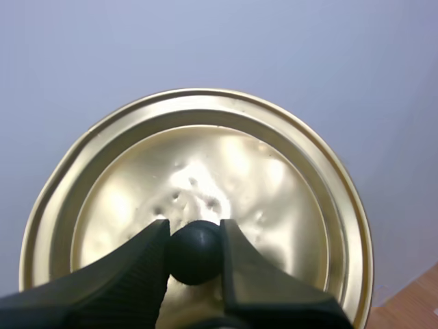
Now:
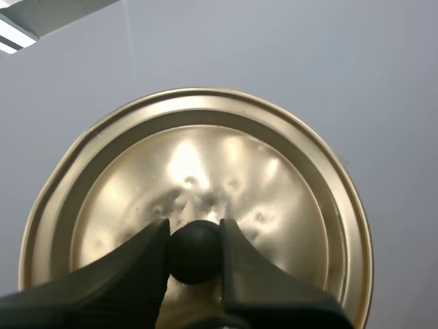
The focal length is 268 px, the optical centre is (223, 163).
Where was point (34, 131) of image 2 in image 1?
out of view
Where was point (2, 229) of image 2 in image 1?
out of view
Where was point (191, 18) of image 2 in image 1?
out of view
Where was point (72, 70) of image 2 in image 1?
out of view
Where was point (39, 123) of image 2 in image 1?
out of view
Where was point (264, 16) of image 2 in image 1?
out of view
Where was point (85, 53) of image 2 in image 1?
out of view
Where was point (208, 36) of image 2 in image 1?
out of view
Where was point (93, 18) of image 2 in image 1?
out of view
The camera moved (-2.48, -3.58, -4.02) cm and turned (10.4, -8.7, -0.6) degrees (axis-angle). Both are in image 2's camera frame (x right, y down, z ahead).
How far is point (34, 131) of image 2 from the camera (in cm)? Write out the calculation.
Match in image 1: out of view, so can't triangulate
Estimated depth ≈ 24.7 cm
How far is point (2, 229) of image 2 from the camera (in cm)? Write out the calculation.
Match in image 1: out of view, so can't triangulate
Estimated depth ≈ 23.2 cm
